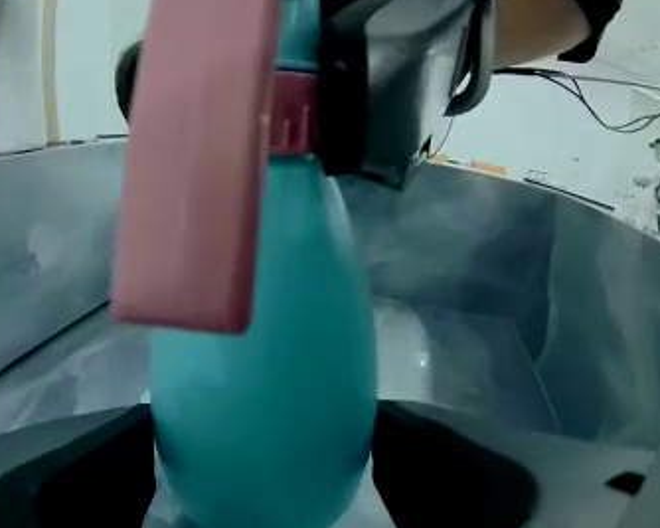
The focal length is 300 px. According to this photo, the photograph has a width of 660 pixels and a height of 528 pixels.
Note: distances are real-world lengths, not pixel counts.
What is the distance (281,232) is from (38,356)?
203 millimetres

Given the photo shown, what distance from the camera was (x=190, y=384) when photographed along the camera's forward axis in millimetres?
58

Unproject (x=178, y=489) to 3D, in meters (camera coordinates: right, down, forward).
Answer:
(-0.040, 0.066, 0.066)

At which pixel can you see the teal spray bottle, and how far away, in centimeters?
[263,390], 5.8 centimeters

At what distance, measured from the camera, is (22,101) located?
0.341ft

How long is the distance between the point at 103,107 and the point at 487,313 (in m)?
0.481

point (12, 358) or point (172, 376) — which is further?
point (12, 358)

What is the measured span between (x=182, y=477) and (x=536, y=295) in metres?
0.298

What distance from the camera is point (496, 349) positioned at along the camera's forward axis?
230 mm

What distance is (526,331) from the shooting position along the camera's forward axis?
0.253 meters

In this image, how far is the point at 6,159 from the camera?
9.8cm

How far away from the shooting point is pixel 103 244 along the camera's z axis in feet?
0.607

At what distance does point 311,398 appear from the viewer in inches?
2.42

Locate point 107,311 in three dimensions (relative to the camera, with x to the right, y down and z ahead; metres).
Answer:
(-0.173, 0.039, 0.192)

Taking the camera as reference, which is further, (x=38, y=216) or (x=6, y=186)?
(x=38, y=216)

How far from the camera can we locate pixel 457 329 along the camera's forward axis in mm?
250

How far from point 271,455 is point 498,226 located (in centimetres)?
25.2

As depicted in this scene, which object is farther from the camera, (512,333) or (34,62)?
(512,333)
